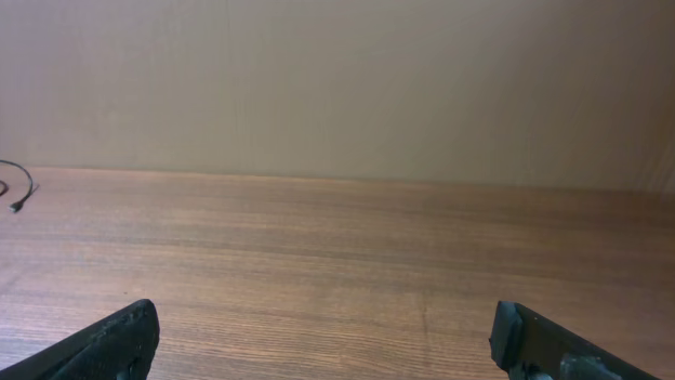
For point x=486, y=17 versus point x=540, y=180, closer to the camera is point x=486, y=17.
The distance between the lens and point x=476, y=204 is 0.553 meters.
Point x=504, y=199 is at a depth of 0.569 meters.
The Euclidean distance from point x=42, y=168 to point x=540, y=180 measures 0.925 meters.
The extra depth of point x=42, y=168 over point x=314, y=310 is 0.314 meters.
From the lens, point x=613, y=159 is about 0.584 meters away.
